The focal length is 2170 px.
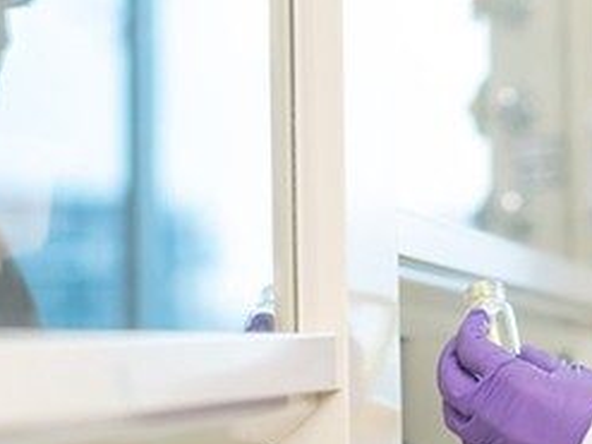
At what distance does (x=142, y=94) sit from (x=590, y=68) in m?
1.77

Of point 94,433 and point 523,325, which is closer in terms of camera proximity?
point 94,433

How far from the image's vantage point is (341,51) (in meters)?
1.19

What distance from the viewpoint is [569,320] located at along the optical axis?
2.98 m

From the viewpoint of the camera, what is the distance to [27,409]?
644 mm

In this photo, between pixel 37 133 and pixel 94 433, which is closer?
pixel 94 433

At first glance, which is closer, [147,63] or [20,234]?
[20,234]

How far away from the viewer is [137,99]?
1.47m

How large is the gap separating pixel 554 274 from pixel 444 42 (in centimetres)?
49

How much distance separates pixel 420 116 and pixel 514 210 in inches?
20.9

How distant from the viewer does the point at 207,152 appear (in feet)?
4.45

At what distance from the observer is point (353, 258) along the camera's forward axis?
47.0 inches

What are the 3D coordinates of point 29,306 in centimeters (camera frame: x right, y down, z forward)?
(-12, 4, 95)

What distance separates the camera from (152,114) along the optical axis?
4.78 ft

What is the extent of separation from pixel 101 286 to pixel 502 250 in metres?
1.33

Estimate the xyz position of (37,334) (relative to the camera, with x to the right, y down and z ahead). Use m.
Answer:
(-0.09, 0.04, 0.79)

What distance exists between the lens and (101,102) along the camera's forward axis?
1456 millimetres

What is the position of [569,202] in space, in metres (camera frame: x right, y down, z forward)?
(0.38, -0.03, 3.03)

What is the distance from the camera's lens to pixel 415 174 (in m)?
2.12

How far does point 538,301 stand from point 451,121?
0.37 m

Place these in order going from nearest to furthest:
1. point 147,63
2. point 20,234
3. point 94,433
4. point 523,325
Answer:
1. point 94,433
2. point 20,234
3. point 147,63
4. point 523,325

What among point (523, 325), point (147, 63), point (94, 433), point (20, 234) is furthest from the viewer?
point (523, 325)

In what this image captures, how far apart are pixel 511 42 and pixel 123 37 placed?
1300 millimetres
